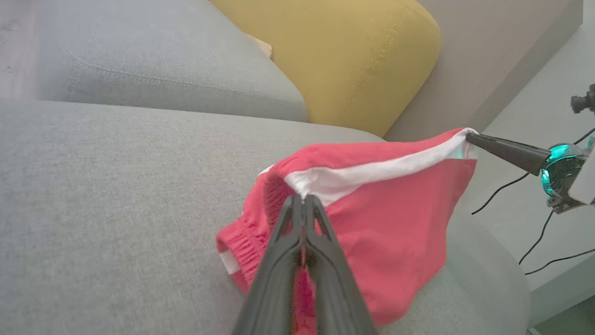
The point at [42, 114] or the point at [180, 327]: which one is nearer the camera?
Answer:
point at [180, 327]
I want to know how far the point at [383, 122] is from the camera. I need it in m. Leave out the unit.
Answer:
0.856
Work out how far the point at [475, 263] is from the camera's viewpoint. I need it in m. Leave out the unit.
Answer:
0.376
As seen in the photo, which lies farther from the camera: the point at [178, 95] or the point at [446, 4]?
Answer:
point at [446, 4]
